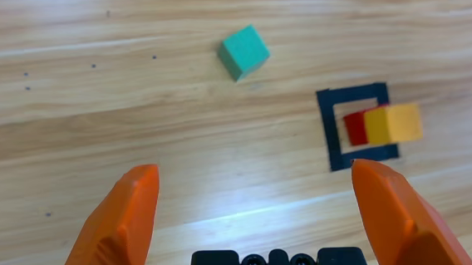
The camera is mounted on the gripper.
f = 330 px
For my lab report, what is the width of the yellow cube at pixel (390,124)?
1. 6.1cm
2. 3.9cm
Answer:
2. 3.9cm
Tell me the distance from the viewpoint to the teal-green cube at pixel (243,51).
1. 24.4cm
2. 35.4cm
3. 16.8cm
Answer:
2. 35.4cm
